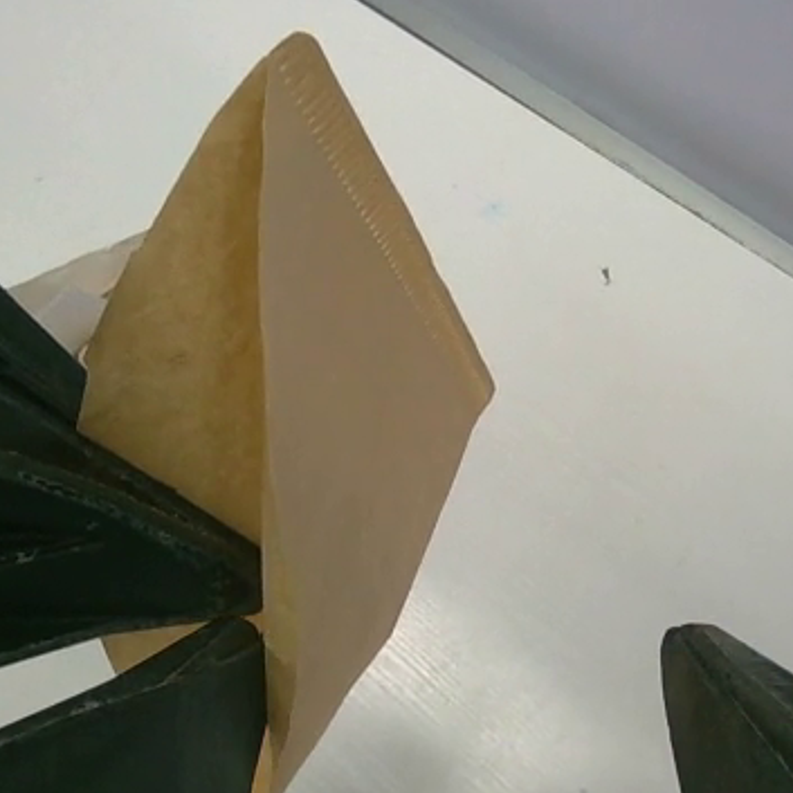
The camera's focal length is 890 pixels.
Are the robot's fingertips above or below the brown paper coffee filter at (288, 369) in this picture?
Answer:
Below
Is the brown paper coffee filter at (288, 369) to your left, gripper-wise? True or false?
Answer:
True
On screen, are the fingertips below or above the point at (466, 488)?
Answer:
Below
